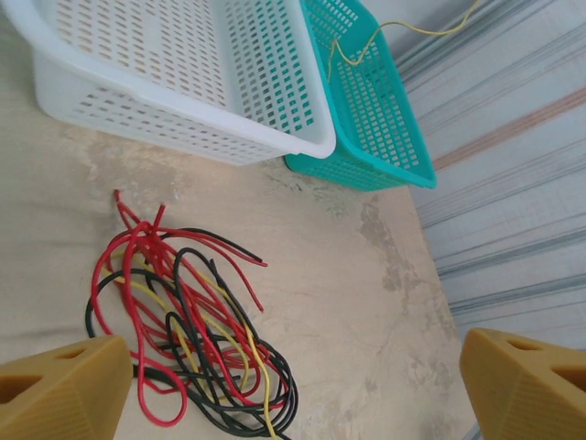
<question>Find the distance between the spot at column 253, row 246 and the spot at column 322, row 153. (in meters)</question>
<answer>0.118</answer>
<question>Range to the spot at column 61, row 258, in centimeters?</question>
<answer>23.7</answer>
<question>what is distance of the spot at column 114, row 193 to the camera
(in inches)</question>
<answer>11.0</answer>
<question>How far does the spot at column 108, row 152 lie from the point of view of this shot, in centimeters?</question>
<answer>29.0</answer>
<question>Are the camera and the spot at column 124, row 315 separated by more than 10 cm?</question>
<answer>Yes</answer>
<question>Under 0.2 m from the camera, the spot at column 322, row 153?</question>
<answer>No</answer>
